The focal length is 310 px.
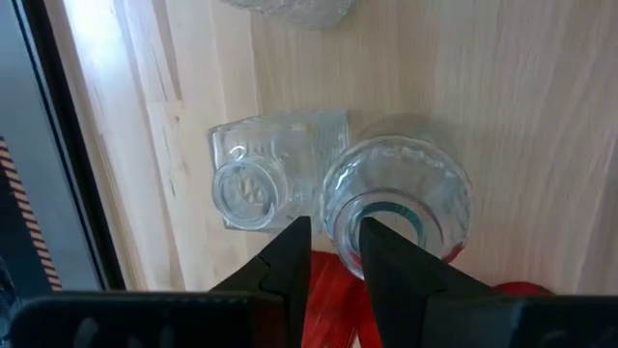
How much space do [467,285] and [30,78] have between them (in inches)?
16.22

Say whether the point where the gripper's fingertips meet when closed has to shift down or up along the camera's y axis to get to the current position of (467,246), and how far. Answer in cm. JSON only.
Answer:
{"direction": "down", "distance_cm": 2.4}

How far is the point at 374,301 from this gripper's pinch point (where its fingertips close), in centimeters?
2.8

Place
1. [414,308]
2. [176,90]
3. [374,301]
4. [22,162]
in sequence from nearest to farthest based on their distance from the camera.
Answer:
[414,308] → [374,301] → [176,90] → [22,162]

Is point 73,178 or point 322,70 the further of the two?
point 73,178

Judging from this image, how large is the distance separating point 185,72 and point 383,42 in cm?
17.8

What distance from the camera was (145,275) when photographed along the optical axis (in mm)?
367

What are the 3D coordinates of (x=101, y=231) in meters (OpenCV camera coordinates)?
(-0.243, 0.064, 0.360)

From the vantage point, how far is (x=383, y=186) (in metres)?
0.107

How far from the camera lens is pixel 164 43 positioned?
0.267m

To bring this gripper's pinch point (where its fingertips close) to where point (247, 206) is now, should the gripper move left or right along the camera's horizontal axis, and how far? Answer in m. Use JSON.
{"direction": "left", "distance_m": 0.037}

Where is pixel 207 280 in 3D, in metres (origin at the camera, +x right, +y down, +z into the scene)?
(-0.112, 0.112, 0.336)

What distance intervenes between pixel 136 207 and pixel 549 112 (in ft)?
1.200

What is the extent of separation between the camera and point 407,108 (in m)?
0.179

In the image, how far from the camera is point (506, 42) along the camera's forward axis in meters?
0.155

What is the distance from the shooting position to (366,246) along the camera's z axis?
0.094 metres

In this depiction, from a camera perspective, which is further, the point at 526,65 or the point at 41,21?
the point at 41,21

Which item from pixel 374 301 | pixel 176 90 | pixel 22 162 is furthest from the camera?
pixel 22 162

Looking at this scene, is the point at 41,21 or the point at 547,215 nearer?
the point at 547,215

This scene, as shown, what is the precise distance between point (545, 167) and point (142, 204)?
13.82 inches

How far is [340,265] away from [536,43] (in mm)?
165

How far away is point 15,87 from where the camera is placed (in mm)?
317

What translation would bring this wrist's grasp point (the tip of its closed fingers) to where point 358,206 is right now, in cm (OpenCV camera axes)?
(0.6, -0.9, -0.3)

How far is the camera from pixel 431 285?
2.42 inches

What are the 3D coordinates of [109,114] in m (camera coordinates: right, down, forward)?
(-0.202, -0.062, 0.311)

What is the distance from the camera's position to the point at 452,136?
17.6 cm

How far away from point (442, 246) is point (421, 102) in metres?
0.099
